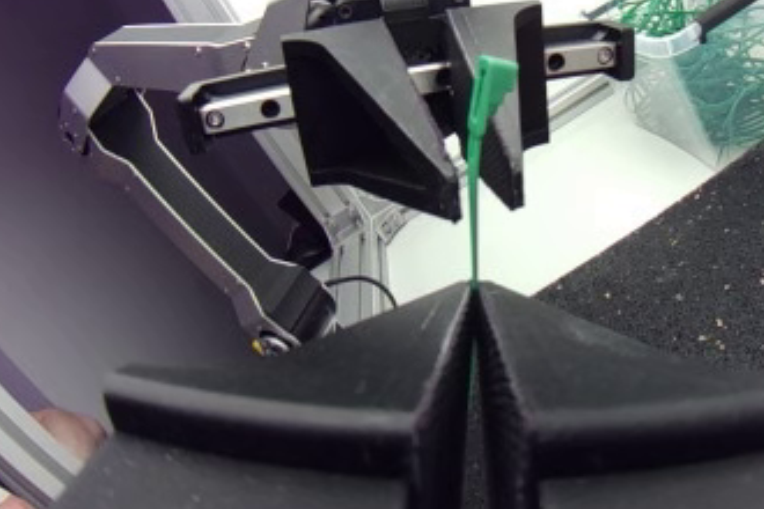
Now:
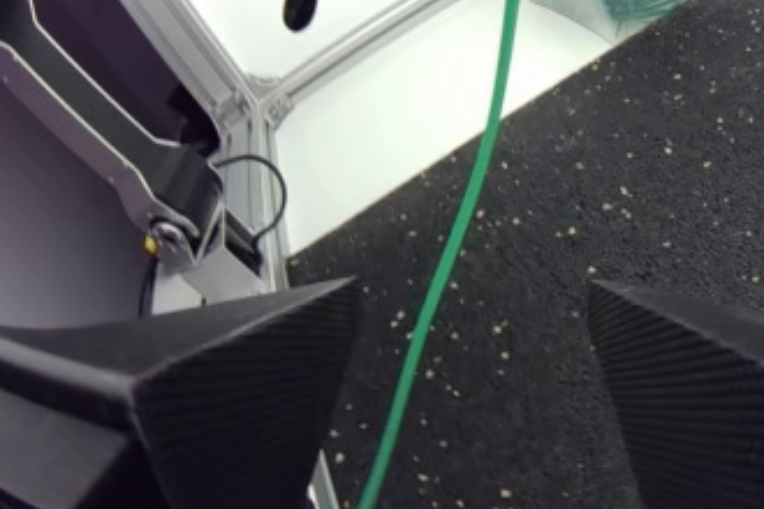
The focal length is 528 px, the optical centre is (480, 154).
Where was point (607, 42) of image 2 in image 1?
[710, 169]
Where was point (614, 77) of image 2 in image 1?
[715, 206]
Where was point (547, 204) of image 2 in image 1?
[647, 336]
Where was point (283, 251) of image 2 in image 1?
hidden
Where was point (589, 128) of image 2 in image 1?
[689, 259]
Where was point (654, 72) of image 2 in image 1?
[752, 201]
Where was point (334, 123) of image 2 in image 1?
[446, 243]
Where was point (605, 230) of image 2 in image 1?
[699, 361]
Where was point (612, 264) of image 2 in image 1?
hidden
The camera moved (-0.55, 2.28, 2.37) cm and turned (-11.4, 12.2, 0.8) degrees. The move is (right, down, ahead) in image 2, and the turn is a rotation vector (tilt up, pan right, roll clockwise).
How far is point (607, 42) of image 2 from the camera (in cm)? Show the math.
Same point in image 1: (710, 169)
Lens distortion: too large to triangulate
Estimated depth ≈ 55.8 cm
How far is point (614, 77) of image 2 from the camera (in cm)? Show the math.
Same point in image 1: (715, 206)
Lens distortion: too large to triangulate
Estimated depth ≈ 48.9 cm
